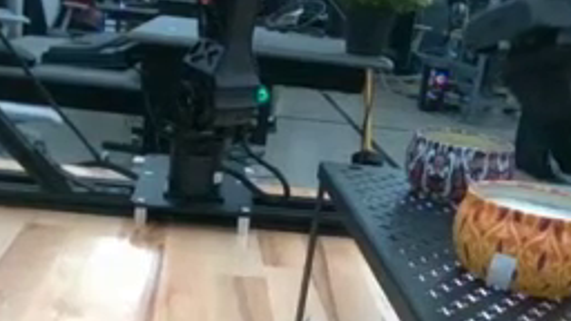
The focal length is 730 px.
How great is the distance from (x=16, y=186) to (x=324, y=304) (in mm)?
363

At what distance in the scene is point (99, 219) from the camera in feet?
2.39

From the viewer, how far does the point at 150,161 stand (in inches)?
33.41

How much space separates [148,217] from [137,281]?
0.16 m

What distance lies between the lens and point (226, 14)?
2.293 ft

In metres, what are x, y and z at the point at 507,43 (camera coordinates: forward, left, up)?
(0.441, -0.128, 0.067)

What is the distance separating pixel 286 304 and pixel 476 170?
23.5cm

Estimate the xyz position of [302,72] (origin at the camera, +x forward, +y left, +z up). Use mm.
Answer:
(1270, -26, 149)

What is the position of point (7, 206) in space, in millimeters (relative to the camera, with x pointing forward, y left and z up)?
(732, 290, -47)

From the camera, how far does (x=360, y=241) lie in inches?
14.26

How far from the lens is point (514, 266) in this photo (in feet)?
0.99

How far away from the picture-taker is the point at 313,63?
126.5cm

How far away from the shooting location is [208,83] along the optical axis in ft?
2.31

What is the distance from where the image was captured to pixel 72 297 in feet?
1.79

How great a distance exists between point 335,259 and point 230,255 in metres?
0.10

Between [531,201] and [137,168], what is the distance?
0.62m

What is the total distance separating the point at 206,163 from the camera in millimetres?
749
